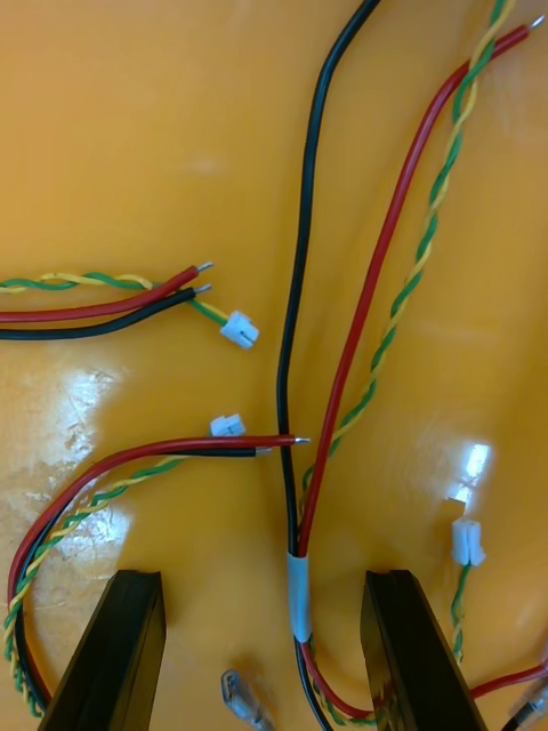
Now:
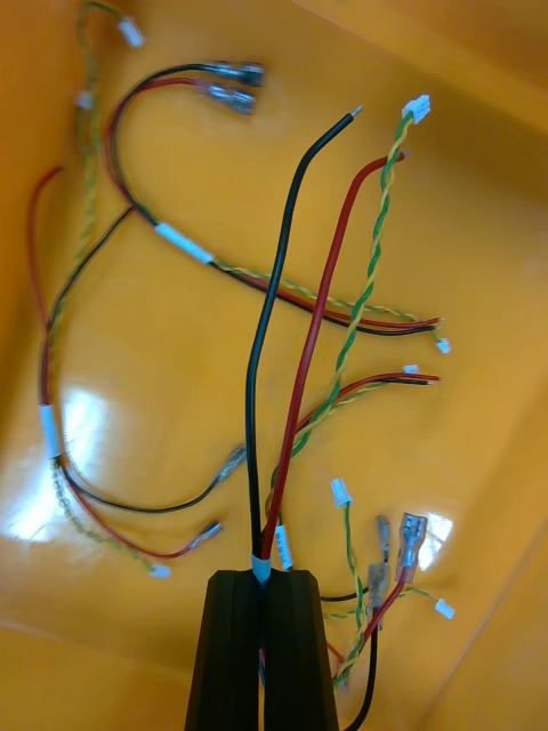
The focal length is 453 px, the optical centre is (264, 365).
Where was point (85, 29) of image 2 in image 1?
out of view
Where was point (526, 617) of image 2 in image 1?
out of view
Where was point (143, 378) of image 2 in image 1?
out of view
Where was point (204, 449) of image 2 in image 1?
out of view
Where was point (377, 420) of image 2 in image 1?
[158, 512]
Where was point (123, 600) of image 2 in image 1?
out of view
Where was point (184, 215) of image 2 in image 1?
out of view
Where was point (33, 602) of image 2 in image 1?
out of view
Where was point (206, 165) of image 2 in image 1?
out of view
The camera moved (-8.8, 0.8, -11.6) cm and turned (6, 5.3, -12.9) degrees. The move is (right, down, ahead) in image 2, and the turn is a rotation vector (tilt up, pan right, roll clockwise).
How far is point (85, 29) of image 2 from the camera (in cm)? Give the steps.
Match in image 1: out of view, so can't triangulate
Depth by eye ≈ 15.3 cm
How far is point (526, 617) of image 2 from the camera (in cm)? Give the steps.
Match in image 1: out of view, so can't triangulate
Depth by eye ≈ 21.6 cm
